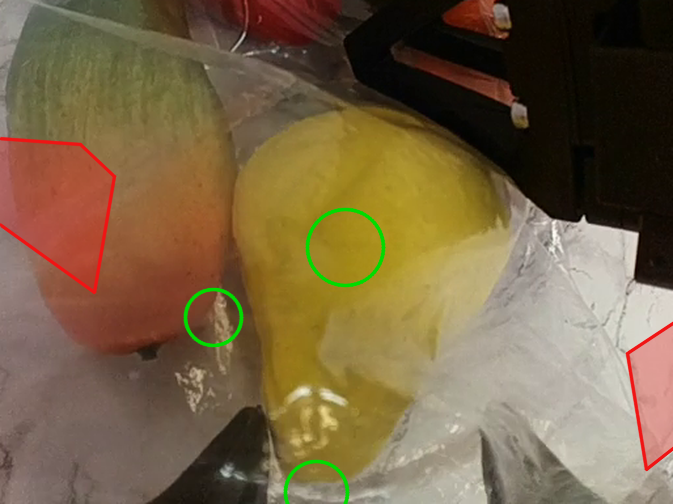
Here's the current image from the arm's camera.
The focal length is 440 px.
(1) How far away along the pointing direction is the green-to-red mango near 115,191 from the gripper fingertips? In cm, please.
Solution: 0.9 cm
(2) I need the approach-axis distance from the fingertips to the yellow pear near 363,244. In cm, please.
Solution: 1.1 cm
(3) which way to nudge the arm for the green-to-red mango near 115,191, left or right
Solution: left
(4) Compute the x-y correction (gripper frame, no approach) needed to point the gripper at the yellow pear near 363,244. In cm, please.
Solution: 0.3 cm to the left and 4.4 cm up
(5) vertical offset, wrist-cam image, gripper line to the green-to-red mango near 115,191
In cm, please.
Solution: 5.6 cm up
